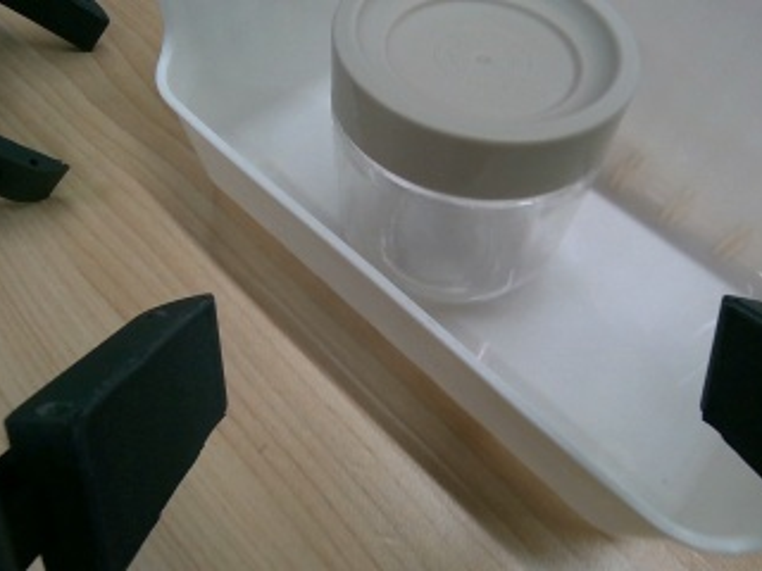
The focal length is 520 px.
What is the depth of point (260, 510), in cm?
15.3
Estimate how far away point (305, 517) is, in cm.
15.3
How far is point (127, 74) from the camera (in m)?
0.245
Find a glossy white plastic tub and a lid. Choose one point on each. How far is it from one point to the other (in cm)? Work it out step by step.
Glossy white plastic tub: at (756, 201), depth ≈ 19.3 cm
Lid: at (484, 86), depth ≈ 13.1 cm
Difference in the image plane ≈ 11.2 cm
Depth difference = 19.3 - 13.1 = 6.2 cm
Distance = √(difference in the image plane² + depth difference²) = √(11.2² + 6.2²) = 12.8 cm
